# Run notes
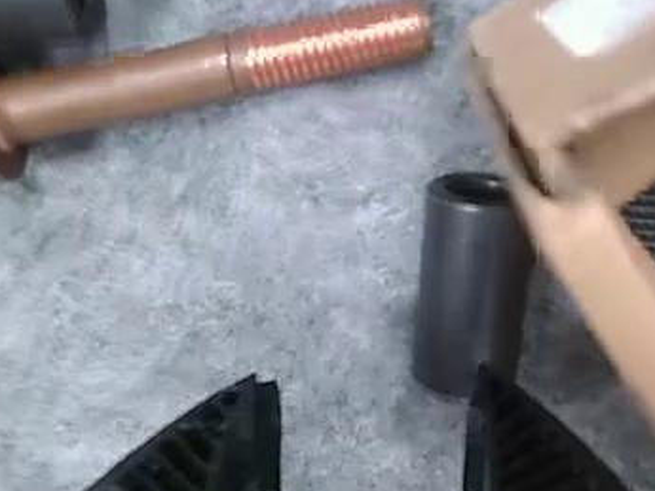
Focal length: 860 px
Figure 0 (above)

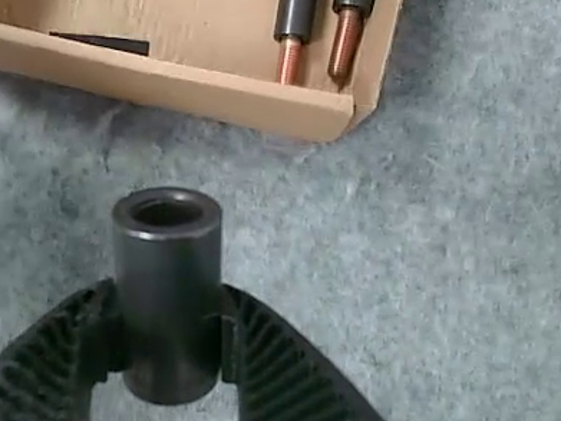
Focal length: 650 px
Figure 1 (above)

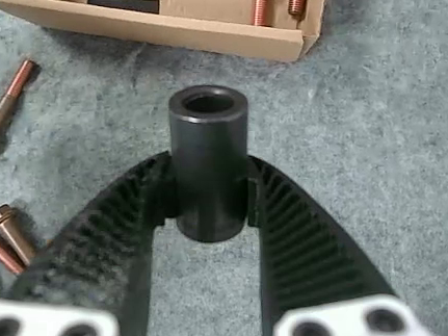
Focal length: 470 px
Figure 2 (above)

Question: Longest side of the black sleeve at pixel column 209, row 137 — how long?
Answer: 45mm

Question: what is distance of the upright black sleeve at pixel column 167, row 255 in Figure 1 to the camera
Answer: 118mm

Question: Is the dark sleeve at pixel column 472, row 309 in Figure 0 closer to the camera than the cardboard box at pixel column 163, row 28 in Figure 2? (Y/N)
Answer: Y

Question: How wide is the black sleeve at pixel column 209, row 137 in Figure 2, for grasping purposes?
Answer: 20mm

